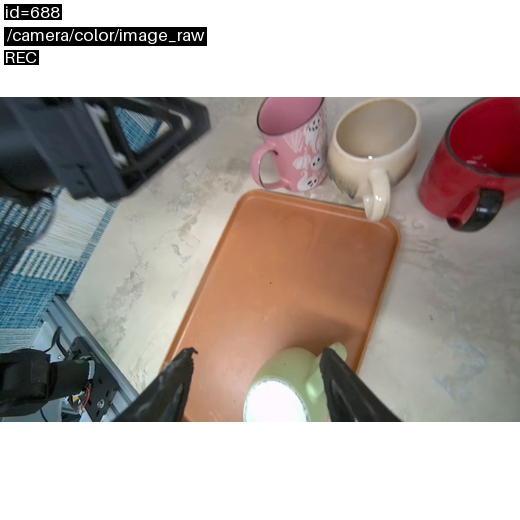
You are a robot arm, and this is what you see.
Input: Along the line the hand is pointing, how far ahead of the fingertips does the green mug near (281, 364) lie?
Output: Approx. 2.1 inches.
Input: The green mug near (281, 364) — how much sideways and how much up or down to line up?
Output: Right 1.0 inches; down 3.1 inches.
